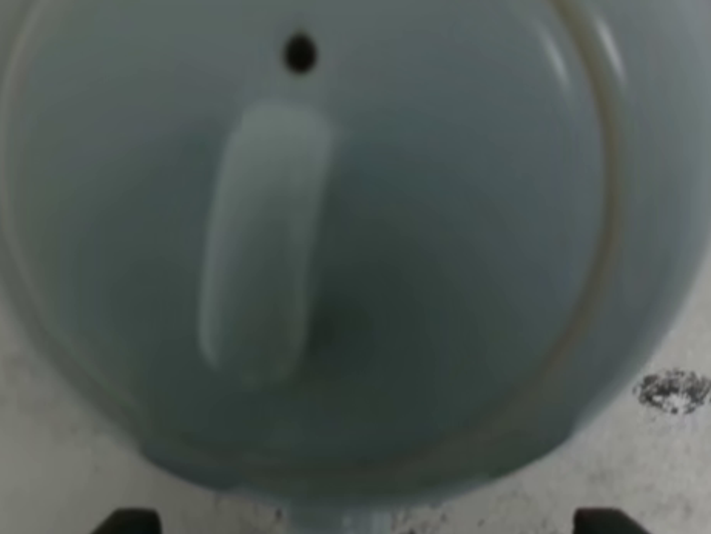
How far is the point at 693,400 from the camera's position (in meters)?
0.15

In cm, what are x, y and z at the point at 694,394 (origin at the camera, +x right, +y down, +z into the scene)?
(5.5, 2.1, 15.3)

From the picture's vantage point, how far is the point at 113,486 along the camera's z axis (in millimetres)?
163

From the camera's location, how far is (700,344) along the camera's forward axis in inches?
5.93

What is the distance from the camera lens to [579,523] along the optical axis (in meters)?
0.12

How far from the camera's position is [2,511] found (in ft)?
0.54

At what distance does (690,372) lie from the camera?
0.499 ft

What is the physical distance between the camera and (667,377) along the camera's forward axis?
0.15m

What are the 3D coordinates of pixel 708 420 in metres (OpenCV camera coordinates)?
(0.058, 0.025, 0.153)

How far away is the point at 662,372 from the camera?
152 mm

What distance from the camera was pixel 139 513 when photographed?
11.5 cm

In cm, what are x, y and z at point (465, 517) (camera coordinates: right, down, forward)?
(1.9, 4.3, 16.0)
